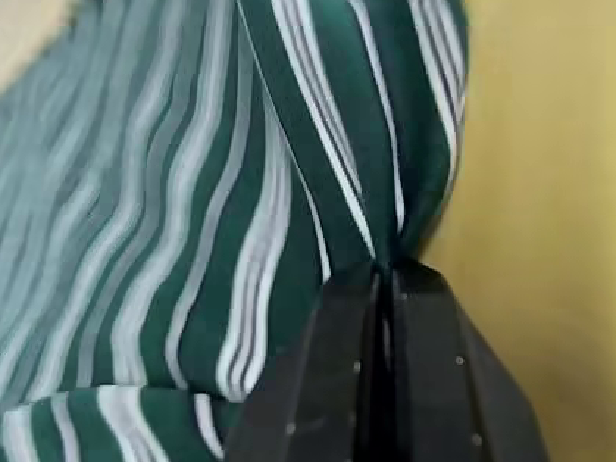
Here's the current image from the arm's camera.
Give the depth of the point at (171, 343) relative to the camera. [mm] About 142 mm.
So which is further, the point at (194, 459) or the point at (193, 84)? The point at (193, 84).
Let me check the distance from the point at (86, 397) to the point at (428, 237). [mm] About 112 mm.
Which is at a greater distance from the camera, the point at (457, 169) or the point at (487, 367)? The point at (457, 169).
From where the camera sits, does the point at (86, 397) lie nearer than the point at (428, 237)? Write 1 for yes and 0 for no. 0
